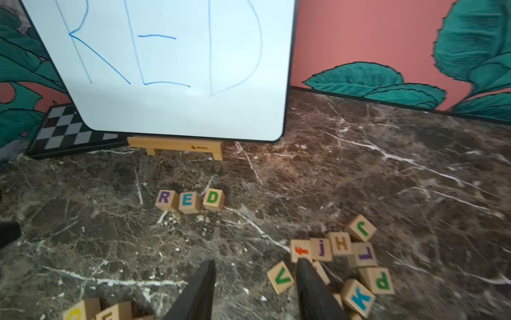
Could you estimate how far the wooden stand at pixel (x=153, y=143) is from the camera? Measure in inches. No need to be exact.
About 14 inches.

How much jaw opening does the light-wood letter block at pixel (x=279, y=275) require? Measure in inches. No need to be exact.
About 1 inch.

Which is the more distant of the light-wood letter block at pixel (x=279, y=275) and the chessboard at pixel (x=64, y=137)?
The chessboard.

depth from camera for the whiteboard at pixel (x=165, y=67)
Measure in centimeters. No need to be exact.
About 30 centimeters.

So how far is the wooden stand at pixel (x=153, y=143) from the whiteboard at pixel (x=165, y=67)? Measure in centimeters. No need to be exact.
About 14 centimeters.

